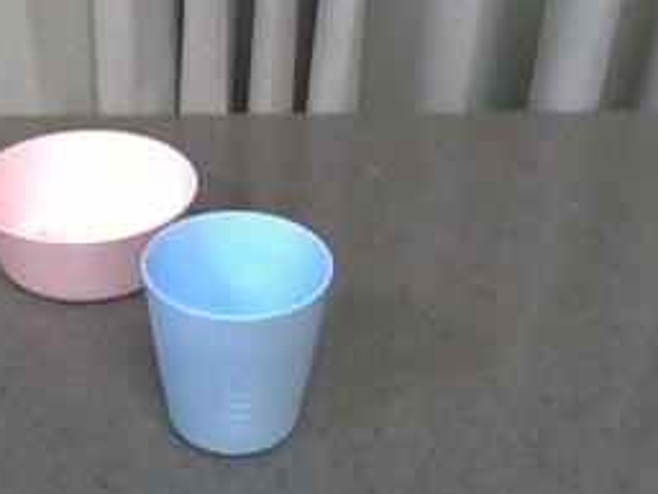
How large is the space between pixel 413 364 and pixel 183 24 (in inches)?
12.98

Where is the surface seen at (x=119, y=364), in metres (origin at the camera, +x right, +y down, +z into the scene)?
(-0.101, 0.056, 0.480)

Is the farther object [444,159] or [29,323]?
[444,159]

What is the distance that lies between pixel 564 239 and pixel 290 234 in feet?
0.768

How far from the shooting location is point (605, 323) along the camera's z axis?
1.779ft

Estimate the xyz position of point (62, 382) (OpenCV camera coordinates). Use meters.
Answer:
(-0.125, 0.063, 0.465)

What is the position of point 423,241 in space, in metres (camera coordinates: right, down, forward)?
(0.053, -0.003, 0.602)

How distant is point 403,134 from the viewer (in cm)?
72.9

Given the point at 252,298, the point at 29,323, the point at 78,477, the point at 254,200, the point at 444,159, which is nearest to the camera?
the point at 78,477

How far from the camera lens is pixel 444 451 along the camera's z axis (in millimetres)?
447

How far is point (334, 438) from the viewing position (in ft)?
1.468

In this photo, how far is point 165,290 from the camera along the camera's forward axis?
42.2cm

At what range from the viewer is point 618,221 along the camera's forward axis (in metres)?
0.639

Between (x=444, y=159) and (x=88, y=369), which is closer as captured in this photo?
(x=88, y=369)

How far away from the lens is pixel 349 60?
72.7 centimetres

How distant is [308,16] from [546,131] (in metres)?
0.186

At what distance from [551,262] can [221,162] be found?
22.1 cm

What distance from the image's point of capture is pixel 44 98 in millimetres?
721

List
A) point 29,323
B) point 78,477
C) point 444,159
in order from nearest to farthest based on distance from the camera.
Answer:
point 78,477, point 29,323, point 444,159

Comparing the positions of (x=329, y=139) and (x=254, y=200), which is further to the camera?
(x=329, y=139)

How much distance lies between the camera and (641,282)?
0.579 meters

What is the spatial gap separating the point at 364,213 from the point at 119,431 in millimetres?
239

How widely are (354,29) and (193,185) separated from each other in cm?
22.1
